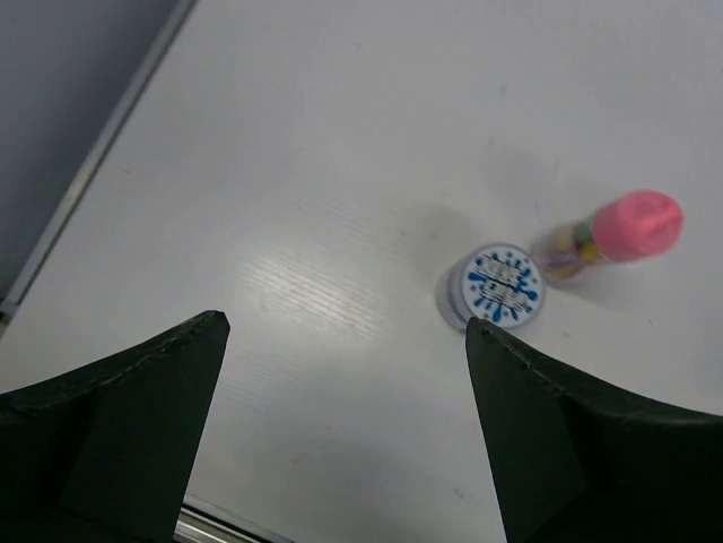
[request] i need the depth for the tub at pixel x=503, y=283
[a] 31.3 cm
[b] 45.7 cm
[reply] a
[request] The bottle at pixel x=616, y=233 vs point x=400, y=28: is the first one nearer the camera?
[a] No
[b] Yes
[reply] b
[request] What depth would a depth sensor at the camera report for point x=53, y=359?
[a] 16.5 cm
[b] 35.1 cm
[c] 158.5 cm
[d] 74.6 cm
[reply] b
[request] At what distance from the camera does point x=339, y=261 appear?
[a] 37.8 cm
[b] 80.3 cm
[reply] a
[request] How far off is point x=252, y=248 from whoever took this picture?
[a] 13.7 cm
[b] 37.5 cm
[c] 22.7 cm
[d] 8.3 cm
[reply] b
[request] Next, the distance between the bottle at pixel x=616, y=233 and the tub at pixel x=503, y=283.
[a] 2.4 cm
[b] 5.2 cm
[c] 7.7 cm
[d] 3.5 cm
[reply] c
